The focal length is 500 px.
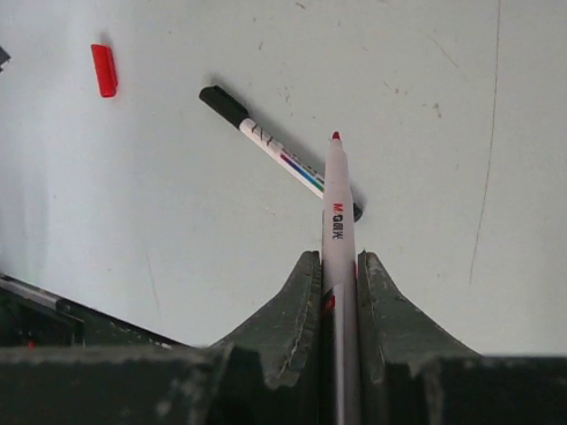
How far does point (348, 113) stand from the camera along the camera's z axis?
0.289 metres

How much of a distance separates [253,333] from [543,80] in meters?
0.206

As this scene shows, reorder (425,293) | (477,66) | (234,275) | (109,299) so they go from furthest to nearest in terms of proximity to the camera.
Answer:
1. (109,299)
2. (234,275)
3. (425,293)
4. (477,66)

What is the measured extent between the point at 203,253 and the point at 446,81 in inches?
8.27

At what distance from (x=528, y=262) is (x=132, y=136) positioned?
306 millimetres

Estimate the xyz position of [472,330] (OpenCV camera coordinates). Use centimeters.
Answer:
(10.1, 6.4, 25.6)

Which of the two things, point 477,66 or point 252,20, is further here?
point 252,20

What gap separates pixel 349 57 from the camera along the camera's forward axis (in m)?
0.285

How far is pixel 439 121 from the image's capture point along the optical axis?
0.256 metres

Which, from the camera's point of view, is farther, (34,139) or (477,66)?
(34,139)

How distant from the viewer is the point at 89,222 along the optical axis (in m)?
0.450

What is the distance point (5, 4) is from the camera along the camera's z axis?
1.635ft

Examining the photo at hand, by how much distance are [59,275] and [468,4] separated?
419 millimetres

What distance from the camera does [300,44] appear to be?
0.998ft

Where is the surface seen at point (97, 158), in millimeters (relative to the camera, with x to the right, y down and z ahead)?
(-153, -45, 434)

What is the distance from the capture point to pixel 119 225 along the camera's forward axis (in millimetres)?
426

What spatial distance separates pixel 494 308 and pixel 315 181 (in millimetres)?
123

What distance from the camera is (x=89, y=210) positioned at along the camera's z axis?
1.472 feet

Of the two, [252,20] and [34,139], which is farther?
[34,139]

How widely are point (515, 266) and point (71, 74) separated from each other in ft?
1.281

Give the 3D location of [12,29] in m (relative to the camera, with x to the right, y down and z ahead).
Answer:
(-0.253, -0.172, 0.495)

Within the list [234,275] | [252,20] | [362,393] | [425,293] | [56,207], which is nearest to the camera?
[362,393]

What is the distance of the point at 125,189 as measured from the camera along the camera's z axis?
416mm
